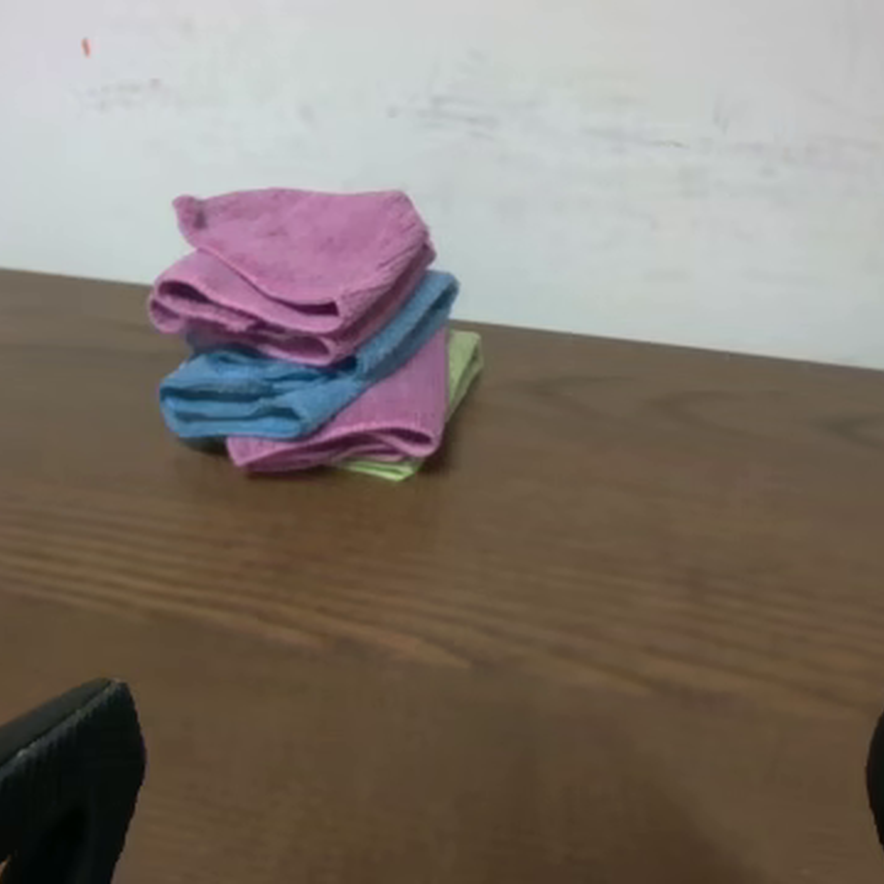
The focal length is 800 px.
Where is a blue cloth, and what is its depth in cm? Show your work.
Position in the image: (234, 394)
Opposite edges: (169, 423), (435, 329)
Apparent size = √((435 - 169)² + (423 - 329)²) = 282 px
True size ≈ 15.6 cm
Depth = focal length × true size / apparent size = 800 × 15.6 / 282 = 44.3 cm
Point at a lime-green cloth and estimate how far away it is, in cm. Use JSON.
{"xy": [470, 369], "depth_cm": 53.0}
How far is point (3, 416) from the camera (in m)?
0.462
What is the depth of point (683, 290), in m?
0.626
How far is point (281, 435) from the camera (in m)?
0.397
